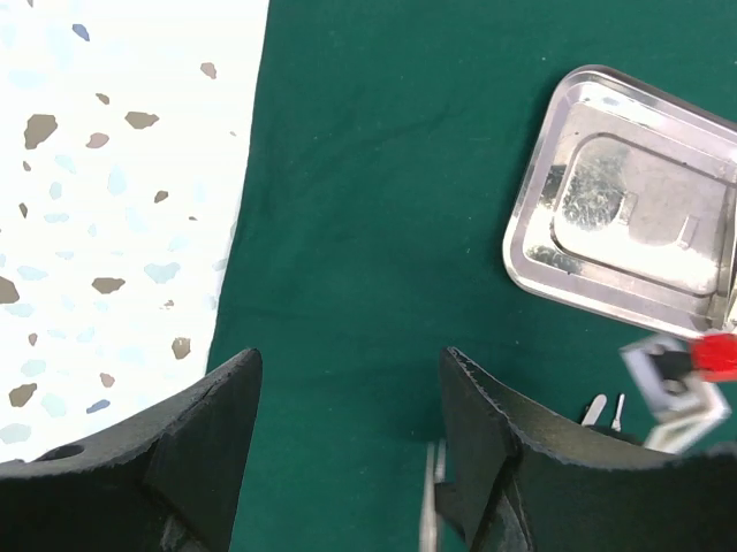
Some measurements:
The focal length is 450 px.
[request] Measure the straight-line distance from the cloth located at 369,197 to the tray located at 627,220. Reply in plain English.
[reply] The vector from the cloth located at 369,197 to the tray located at 627,220 has a length of 0.201 m.
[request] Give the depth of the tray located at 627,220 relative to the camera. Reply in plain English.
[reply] In this image, the depth of the tray located at 627,220 is roughly 0.341 m.
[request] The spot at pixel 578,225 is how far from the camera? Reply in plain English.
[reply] In this image, the depth of the spot at pixel 578,225 is roughly 0.335 m.
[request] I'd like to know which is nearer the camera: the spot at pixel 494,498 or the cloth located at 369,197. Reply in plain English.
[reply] Out of the spot at pixel 494,498 and the cloth located at 369,197, closest to the camera is the spot at pixel 494,498.
